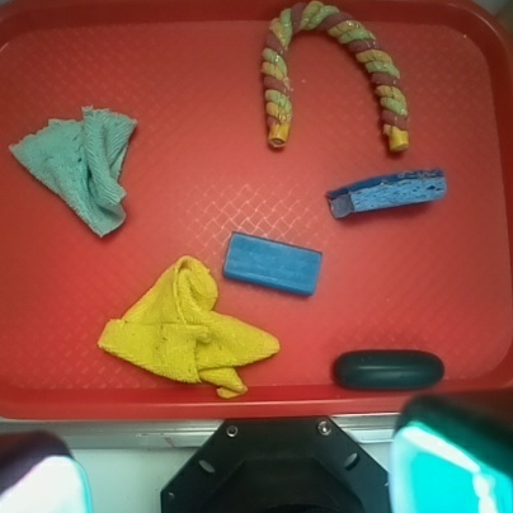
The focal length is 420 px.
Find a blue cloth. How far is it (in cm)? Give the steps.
Pixel: (83, 164)
Opposite edges: (57, 195), (128, 117)
Apparent size = √((128 - 57)² + (195 - 117)²) = 105 px
Actual size ≈ 7.0 cm
Depth = focal length · actual size / apparent size = 420 · 7.0 / 105 = 28.0 cm
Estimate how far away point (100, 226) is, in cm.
27.1
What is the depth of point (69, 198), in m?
0.269
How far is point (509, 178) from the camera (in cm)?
28.8
